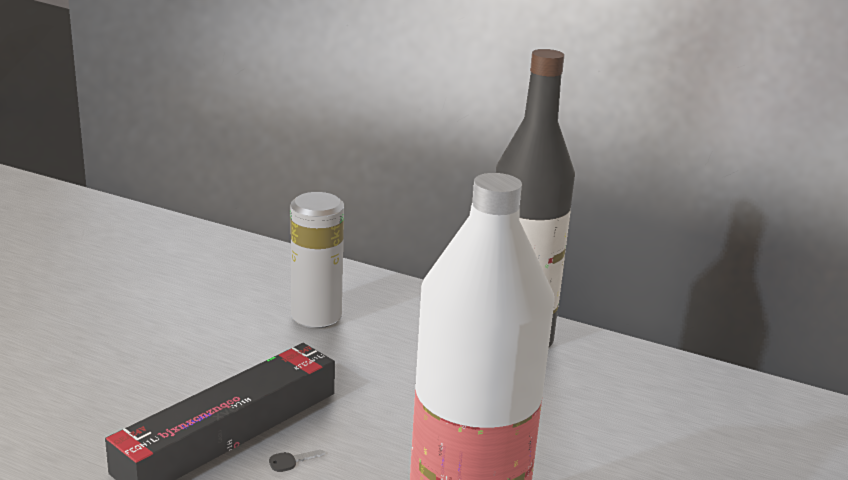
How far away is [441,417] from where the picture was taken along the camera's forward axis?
69.6cm

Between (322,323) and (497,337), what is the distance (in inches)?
17.60

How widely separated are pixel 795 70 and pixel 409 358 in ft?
1.792

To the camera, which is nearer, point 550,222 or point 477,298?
point 477,298

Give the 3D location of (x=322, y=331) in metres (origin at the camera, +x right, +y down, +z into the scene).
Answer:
(-0.104, 0.094, 1.080)

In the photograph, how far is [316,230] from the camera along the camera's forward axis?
3.379 feet

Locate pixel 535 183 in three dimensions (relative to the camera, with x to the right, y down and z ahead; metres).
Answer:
(0.104, -0.053, 0.978)

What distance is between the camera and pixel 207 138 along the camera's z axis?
158.1cm

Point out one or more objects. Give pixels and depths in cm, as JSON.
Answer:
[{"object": "box", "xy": [221, 416], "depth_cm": 87.8}, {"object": "key", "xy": [290, 460], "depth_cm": 88.6}]

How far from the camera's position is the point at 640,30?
123.6 cm

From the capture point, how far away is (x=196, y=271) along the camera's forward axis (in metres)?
1.180

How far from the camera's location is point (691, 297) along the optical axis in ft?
4.393

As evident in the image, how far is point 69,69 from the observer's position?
4374 millimetres

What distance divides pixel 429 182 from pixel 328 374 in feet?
1.733

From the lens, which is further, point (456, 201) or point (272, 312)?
point (456, 201)

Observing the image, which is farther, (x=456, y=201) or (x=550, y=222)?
(x=456, y=201)

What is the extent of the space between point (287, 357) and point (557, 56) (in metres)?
0.369

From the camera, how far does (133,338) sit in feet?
3.440
